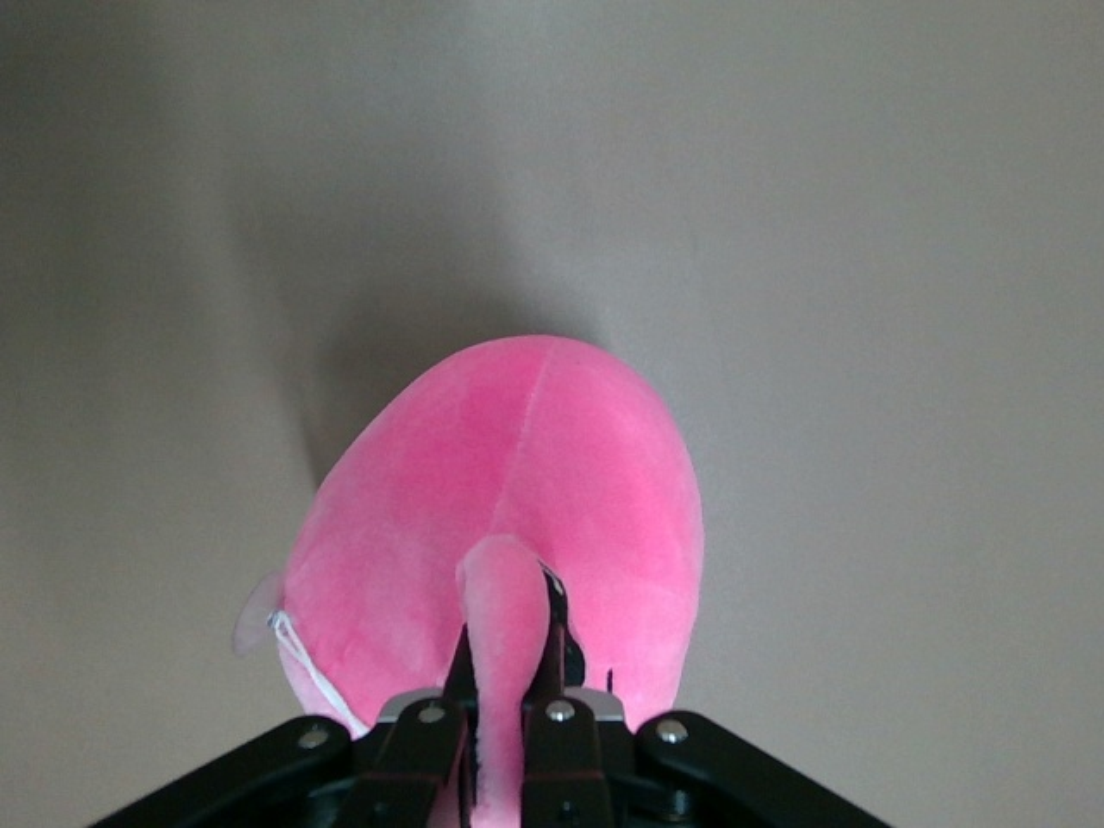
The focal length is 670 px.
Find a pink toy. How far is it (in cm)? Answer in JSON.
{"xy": [526, 452], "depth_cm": 19.4}
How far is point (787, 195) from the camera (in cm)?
35.5
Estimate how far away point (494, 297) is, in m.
0.352
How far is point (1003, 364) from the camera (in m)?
0.368
